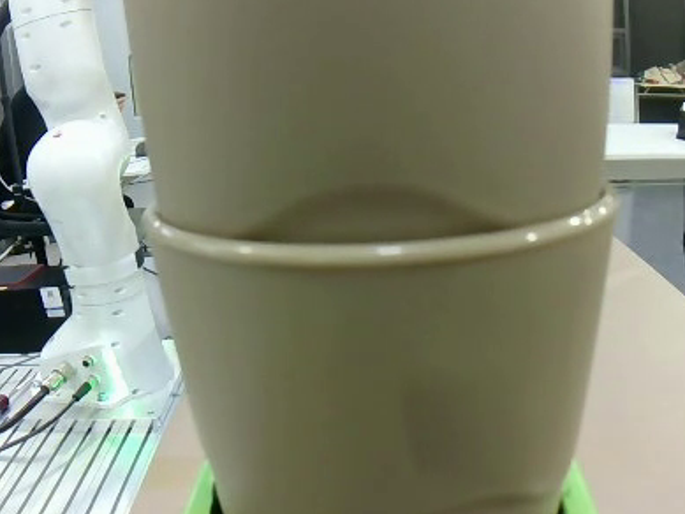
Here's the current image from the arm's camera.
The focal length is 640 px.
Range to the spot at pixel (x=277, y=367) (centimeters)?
About 7.5 cm from the camera.
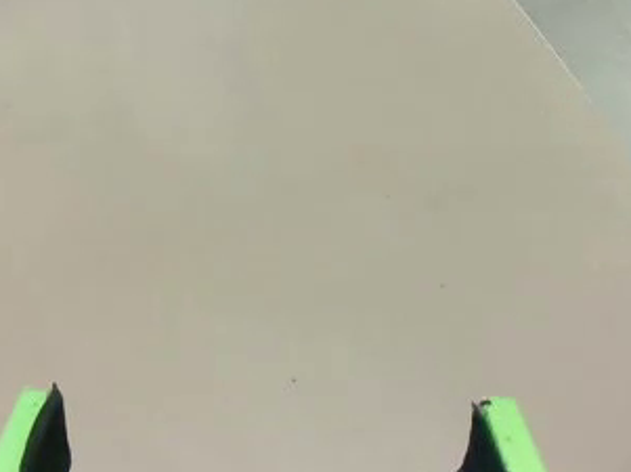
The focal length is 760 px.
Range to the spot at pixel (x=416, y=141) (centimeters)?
About 62.5 cm from the camera.
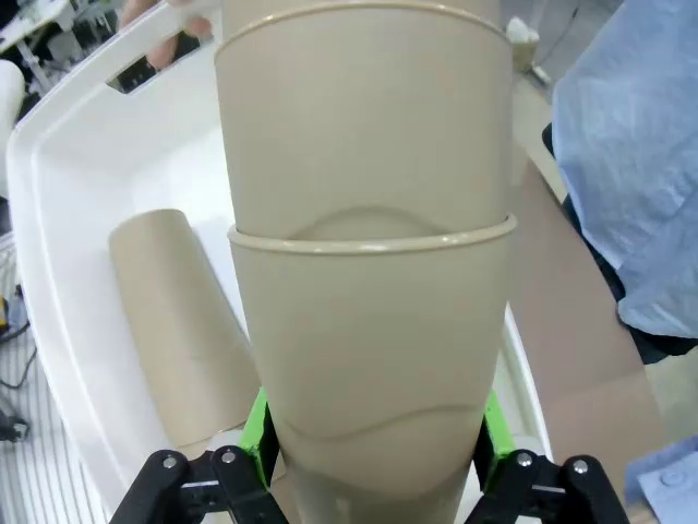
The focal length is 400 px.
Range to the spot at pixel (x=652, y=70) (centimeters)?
About 27.6 cm from the camera.
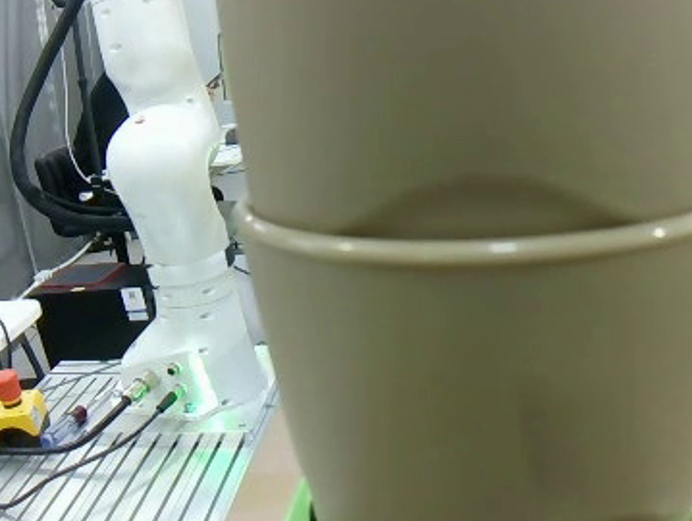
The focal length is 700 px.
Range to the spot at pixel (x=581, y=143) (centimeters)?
About 6.2 cm from the camera.
